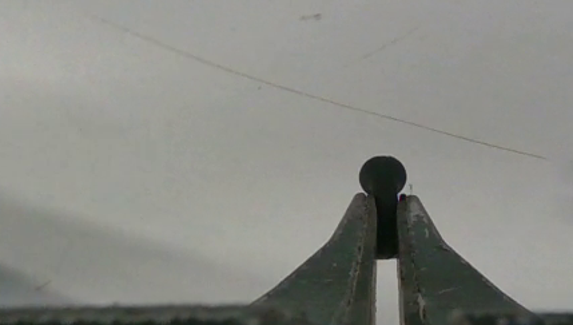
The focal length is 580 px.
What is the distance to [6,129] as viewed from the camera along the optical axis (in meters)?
0.283

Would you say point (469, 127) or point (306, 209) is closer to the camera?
point (469, 127)

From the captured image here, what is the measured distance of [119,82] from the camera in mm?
252

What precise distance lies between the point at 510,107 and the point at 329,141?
2.82 inches

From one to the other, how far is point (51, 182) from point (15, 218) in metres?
0.033

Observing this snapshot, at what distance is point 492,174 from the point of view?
21.0cm

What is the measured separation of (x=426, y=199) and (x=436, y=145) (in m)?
0.024

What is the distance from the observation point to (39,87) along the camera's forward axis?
0.875 feet

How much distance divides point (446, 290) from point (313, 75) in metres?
0.147

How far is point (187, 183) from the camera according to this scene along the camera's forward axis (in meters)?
0.261

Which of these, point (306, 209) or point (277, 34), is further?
point (306, 209)

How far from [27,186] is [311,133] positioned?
14.5cm

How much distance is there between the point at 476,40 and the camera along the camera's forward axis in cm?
19.3

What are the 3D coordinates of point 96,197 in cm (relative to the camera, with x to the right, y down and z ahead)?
(-8.4, 1.5, 28.1)

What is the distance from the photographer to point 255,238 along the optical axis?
26.0 cm

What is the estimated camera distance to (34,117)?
274mm

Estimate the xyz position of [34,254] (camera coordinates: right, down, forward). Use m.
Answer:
(-0.122, 0.045, 0.311)

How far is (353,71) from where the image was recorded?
8.42 inches

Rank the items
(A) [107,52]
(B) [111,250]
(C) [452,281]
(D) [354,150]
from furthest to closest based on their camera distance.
(B) [111,250], (A) [107,52], (D) [354,150], (C) [452,281]

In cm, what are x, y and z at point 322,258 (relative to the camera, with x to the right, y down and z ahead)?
(0.7, 1.7, 10.1)

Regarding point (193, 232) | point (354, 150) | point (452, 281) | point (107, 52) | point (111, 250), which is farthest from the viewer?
point (111, 250)

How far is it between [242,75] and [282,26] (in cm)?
2.7

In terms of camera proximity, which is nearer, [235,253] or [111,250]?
[235,253]
